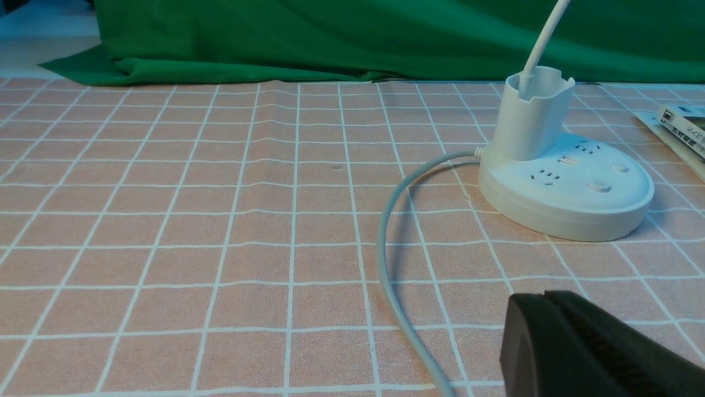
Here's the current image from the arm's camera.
Camera-to-surface at <44, 186> range? Use inches. -> 15.7 inches
Give the depth of the surface at <91, 38> relative to the camera. Use inches. -> 26.7 inches
What's the depth of the surface at <513, 140> in this frame? Use inches. -> 15.1 inches
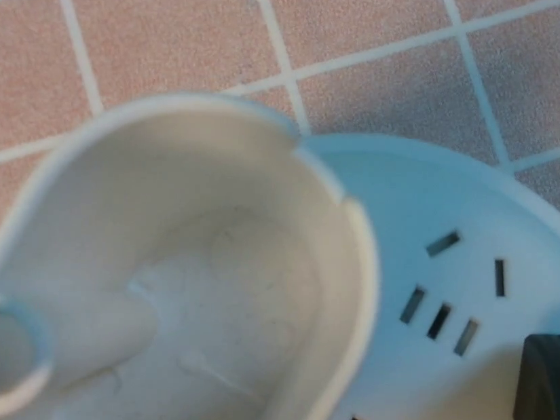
Camera-to-surface at <416, 114> range? Use inches. -> 5.5 inches
Give the depth of the surface at <182, 28> relative to the camera. Use inches. -> 5.5 inches
What's the depth of the surface at <542, 124> in this frame? Use inches. -> 5.5 inches
